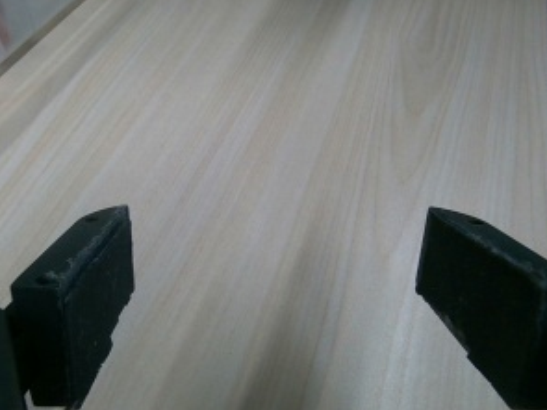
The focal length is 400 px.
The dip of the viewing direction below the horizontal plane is 58 deg.
